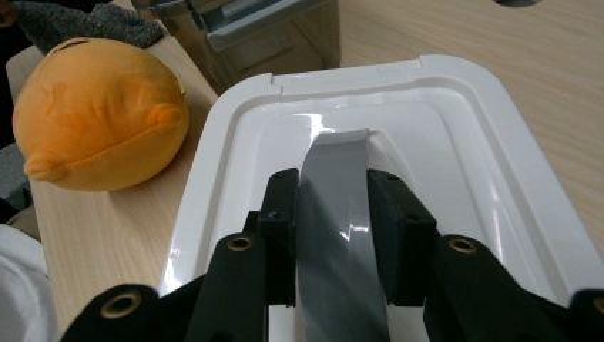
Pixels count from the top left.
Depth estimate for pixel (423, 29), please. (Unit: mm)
325

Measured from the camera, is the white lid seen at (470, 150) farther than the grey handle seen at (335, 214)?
Yes.

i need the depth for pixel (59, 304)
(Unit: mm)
242

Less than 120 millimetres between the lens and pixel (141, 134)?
No.

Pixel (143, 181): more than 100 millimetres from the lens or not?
Yes.

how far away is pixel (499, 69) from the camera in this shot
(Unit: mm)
272

